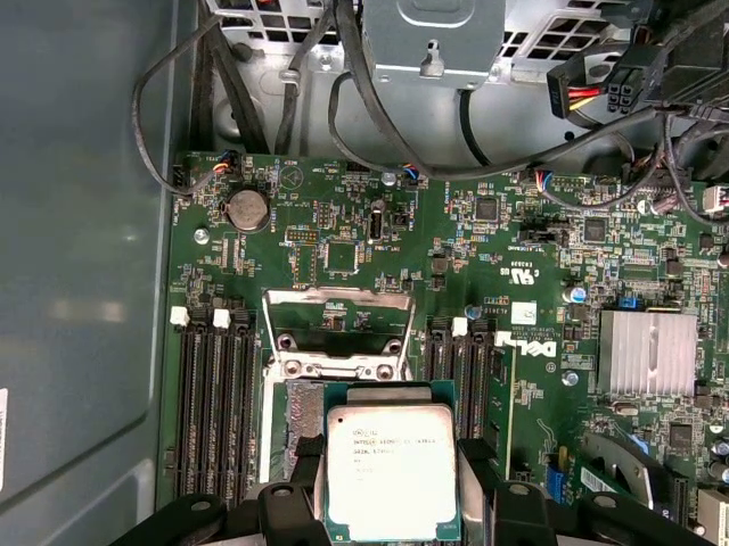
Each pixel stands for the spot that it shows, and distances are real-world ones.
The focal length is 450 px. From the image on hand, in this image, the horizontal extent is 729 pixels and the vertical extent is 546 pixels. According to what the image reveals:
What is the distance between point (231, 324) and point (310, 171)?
8.8 cm

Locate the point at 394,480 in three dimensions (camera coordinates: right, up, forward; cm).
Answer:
(1.0, -6.4, 14.2)

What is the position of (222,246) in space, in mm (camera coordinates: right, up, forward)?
(-73, 17, 232)

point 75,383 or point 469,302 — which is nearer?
point 75,383

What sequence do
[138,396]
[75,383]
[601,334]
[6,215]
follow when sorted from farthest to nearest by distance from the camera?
1. [601,334]
2. [138,396]
3. [75,383]
4. [6,215]

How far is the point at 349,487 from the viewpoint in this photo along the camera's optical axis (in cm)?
14.2

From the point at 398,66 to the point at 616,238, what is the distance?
156 mm

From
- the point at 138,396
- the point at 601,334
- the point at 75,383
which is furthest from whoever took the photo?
the point at 601,334

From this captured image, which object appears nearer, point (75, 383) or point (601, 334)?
point (75, 383)

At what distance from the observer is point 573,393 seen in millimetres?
234

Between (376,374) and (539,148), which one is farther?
(539,148)

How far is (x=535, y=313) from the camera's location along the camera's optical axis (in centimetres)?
23.4

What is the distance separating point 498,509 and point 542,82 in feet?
0.768

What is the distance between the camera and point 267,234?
0.762 feet

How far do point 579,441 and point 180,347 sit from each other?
0.679ft

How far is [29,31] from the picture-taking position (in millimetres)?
131

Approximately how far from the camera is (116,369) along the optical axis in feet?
0.626

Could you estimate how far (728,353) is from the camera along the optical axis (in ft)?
0.772

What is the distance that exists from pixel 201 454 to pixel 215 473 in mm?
12

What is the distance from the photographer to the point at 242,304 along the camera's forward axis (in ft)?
0.756

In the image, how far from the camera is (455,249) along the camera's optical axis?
23.4 centimetres

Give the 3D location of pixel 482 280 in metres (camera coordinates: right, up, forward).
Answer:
(0.061, -0.001, 0.234)

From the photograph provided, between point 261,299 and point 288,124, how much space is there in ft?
0.318
